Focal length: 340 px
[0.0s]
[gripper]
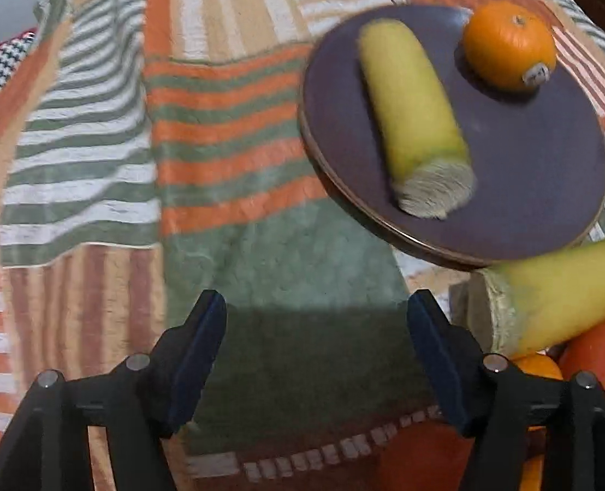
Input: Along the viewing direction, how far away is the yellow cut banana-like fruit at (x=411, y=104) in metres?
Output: 0.135 metres
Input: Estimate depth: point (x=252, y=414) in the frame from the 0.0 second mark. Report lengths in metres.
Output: 0.121 metres
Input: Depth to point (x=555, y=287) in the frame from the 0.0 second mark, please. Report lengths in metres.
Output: 0.091 metres
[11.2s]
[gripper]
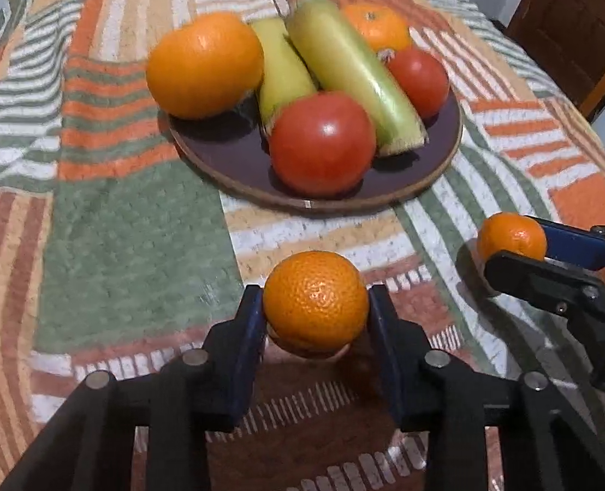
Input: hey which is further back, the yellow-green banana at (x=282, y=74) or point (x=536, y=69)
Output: point (x=536, y=69)
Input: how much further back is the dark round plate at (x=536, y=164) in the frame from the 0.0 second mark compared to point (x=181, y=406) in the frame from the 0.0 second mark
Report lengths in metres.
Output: 0.075 metres
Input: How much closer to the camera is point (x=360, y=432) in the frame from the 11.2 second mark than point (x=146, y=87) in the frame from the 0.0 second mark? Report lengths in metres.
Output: 0.045 metres
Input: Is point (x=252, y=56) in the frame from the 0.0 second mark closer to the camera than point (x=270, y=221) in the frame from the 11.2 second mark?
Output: nope
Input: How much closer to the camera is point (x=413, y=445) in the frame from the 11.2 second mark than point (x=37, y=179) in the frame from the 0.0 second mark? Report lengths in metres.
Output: 0.041 metres
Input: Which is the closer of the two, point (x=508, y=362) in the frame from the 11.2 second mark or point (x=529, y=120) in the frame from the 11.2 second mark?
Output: point (x=508, y=362) in the frame from the 11.2 second mark
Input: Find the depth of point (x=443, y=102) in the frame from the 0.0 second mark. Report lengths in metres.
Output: 0.135 metres
